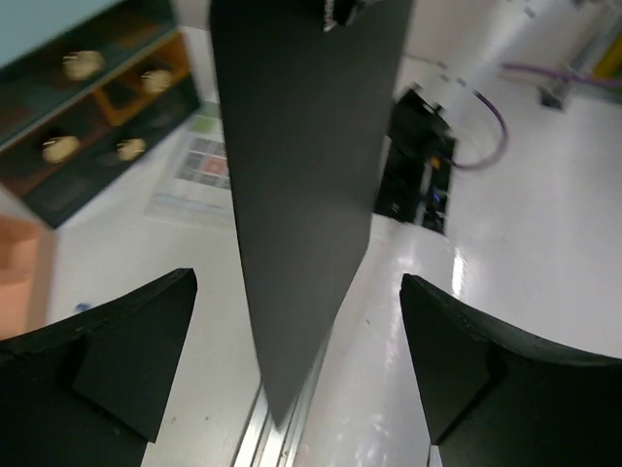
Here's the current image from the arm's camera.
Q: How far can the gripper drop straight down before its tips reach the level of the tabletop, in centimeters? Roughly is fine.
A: I'd estimate 36 cm.
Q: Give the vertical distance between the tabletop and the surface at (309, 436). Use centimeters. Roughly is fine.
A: It's 0 cm up.
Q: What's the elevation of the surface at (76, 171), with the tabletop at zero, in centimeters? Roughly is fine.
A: Its height is 6 cm.
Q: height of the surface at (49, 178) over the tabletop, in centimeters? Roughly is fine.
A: Its height is 8 cm.
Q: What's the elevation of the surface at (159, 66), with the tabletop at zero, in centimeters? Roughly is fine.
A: It's 12 cm up.
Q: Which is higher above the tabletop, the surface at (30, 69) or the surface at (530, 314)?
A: It's the surface at (30, 69).
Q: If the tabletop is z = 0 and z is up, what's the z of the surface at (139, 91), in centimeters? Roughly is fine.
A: It's 11 cm up.
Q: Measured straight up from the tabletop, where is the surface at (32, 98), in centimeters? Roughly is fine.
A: It's 18 cm up.
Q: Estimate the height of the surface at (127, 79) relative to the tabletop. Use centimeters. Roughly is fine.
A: Its height is 14 cm.
